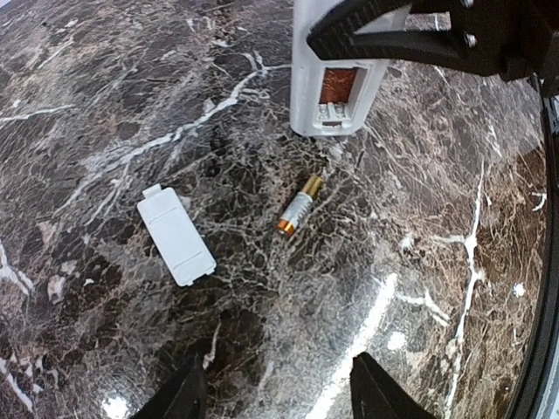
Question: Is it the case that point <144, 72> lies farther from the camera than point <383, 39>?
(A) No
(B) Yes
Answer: B

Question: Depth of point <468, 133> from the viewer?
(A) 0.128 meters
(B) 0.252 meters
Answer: B

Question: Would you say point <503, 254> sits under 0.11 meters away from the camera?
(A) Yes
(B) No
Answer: B

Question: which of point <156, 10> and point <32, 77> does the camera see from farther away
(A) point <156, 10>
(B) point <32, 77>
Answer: A

